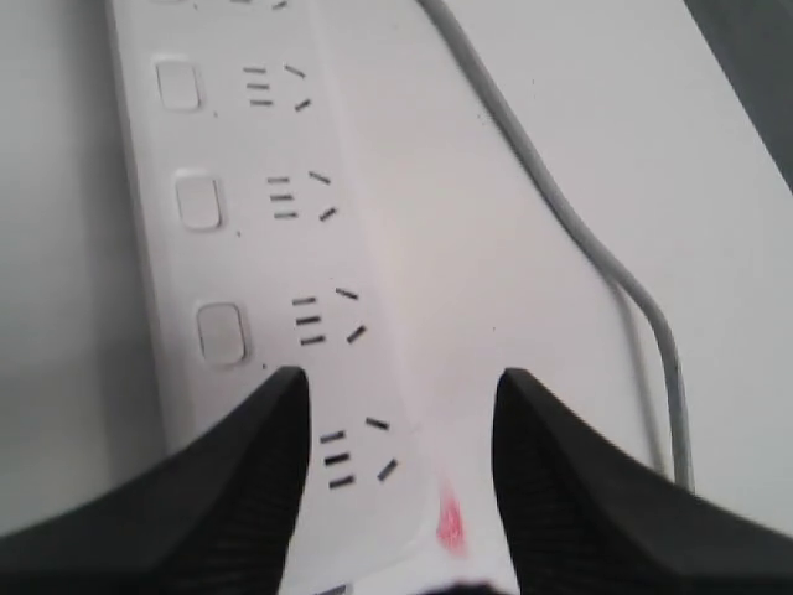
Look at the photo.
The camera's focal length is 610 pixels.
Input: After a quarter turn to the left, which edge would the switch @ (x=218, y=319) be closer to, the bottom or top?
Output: bottom
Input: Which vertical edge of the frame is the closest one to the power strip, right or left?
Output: left
